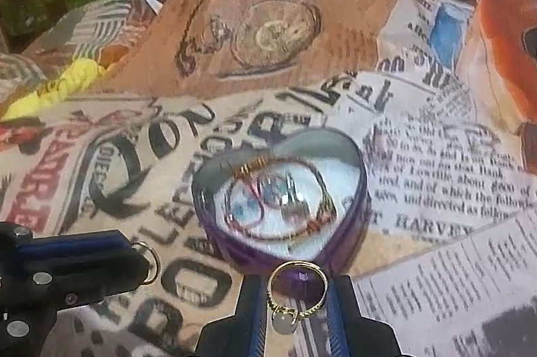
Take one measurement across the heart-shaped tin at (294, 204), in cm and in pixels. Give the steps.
True span ≈ 9.7 cm
Endpoints: (198, 217), (368, 195)
Apparent span = √((368 − 198)² + (217 − 195)²) = 171 px
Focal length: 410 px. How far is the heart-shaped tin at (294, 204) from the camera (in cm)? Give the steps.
Distance from the camera = focal length × true span ÷ apparent span = 410 × 9.7 ÷ 171 = 23.3 cm
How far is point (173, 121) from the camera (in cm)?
36.2
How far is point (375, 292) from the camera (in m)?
0.213
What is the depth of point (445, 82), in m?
0.397
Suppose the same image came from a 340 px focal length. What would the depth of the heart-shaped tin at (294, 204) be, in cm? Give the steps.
Distance from the camera = focal length × true span ÷ apparent span = 340 × 9.7 ÷ 171 = 19.3 cm
